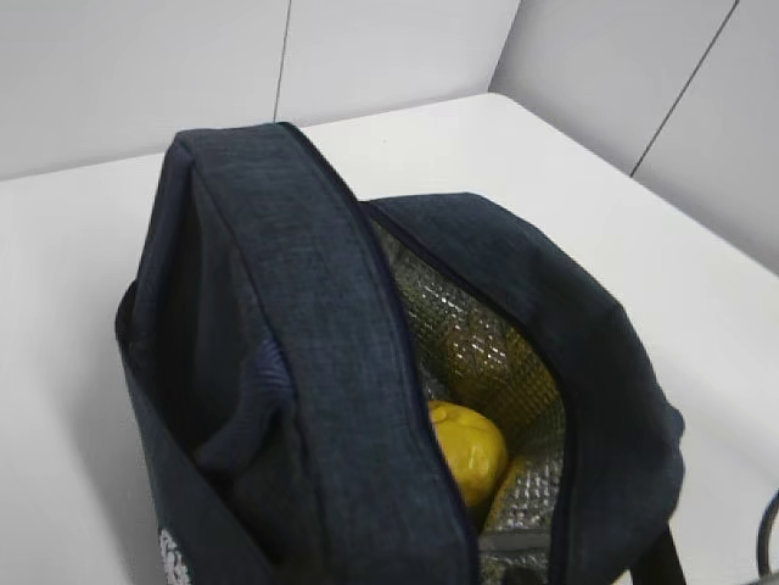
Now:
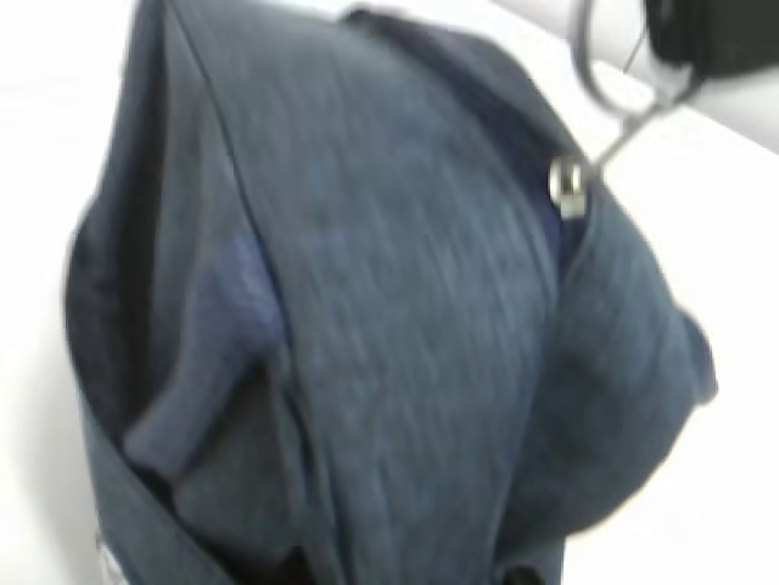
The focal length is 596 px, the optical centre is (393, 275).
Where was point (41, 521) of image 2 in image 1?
[92, 479]
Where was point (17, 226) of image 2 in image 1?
[106, 249]
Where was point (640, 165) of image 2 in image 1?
[626, 265]
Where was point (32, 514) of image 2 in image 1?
[86, 473]
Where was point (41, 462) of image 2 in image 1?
[99, 434]
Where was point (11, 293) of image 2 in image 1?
[95, 300]
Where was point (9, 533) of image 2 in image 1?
[67, 484]
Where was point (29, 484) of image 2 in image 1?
[88, 449]
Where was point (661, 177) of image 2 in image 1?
[642, 278]
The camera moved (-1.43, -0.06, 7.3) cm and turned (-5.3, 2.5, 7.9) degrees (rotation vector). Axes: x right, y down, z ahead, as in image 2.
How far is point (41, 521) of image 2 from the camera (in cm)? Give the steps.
In image 1: (92, 479)
Lens distortion: small
With the camera's turn undone = (92, 479) rotated by (5.3, -2.5, -7.9) degrees = (96, 463)
Disparity in y = 463 − 521 = -58 px
Pixels from centre = 463 − 275 = 188 px
Depth = (focal length × move down − pixels from centre × move ahead) ÷ disparity = (596 × (-0.06) − 188 × 7.3) ÷ (-58) = (-35.76 − 1372.4) ÷ (-58) = -1408.16 ÷ (-58) = 24.3 cm
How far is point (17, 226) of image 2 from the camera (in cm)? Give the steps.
In image 1: (106, 249)
Lens distortion: small
With the camera's turn undone = (106, 249) rotated by (5.3, -2.5, -7.9) degrees = (67, 235)
Disparity in x = 67 − 17 = 50 px
Pixels from centre = 67 − 393 = -326 px
Depth = (focal length × move right − pixels from centre × move ahead) ÷ disparity = (596 × (-1.43) − (-326) × 7.3) ÷ 50 = (-852.28 − (-2379.8)) ÷ 50 = 1527.52 ÷ 50 = 30.6 cm
